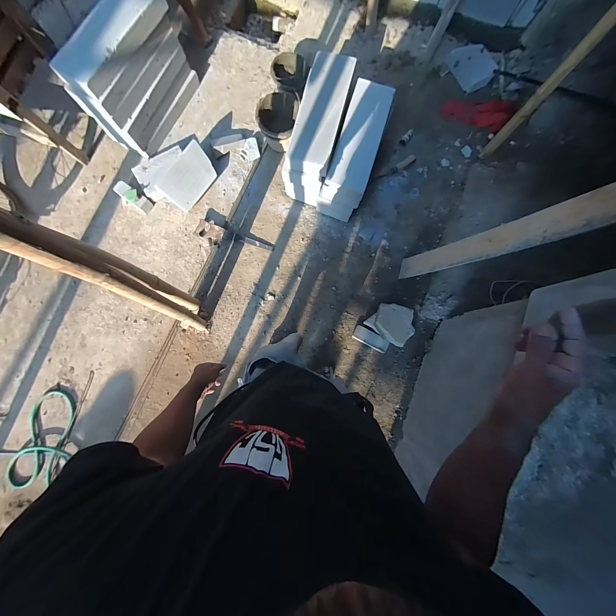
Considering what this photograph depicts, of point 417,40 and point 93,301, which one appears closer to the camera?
point 93,301

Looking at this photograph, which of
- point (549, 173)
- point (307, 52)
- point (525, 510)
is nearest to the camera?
point (525, 510)

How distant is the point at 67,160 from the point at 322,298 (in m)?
1.692

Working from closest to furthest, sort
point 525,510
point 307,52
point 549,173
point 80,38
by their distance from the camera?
point 525,510 → point 80,38 → point 549,173 → point 307,52

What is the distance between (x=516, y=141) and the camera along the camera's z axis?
152.8 centimetres

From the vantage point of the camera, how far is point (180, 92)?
1.538 metres

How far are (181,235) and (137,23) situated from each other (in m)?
0.938

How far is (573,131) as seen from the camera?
1.343 meters

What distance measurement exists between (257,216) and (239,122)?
1.980 ft

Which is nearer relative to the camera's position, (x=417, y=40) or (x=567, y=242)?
(x=567, y=242)

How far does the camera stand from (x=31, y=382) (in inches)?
54.61

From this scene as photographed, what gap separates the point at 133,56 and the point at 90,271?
1302mm

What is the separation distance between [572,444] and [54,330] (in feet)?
7.027

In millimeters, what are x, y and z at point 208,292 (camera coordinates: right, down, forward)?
(-551, -84, 1466)

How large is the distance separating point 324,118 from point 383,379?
131.2 cm

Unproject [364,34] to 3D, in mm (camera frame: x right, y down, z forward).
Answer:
(349, -1701, 1650)

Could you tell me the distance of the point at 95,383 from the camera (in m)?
1.390

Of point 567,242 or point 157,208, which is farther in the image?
point 157,208

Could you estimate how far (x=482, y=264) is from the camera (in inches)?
49.52

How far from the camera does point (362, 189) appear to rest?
1.251 m

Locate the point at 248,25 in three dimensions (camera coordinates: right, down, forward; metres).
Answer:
(-0.424, -2.013, 1.889)

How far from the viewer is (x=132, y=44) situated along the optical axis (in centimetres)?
122.9

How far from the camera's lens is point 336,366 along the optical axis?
1424 mm
